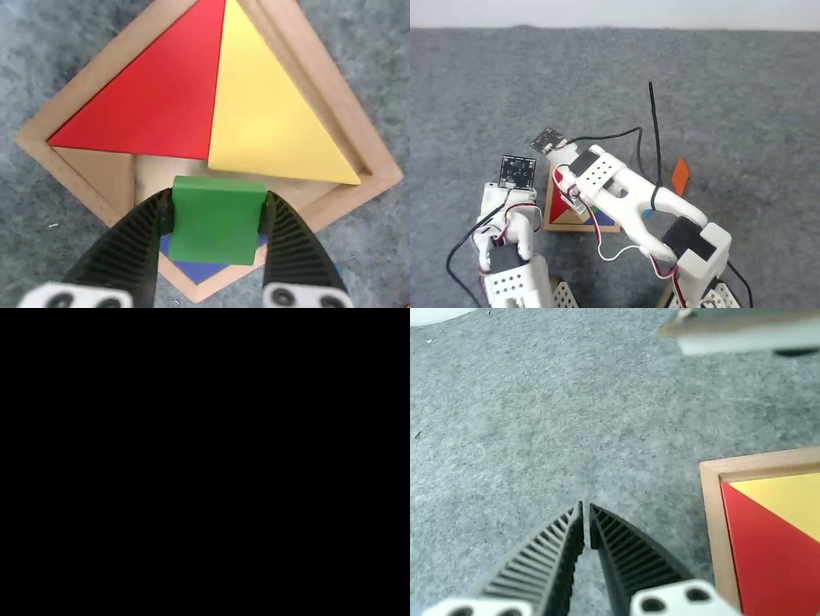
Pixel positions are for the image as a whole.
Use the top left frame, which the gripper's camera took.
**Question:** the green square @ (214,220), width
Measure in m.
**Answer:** Somewhere near 0.034m.

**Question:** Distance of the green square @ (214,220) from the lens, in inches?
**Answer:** 4.5in or so.

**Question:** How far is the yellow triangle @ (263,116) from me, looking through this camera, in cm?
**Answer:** Roughly 12.0cm from the viewpoint.

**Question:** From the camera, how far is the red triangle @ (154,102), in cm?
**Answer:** Its depth is about 11.7cm.

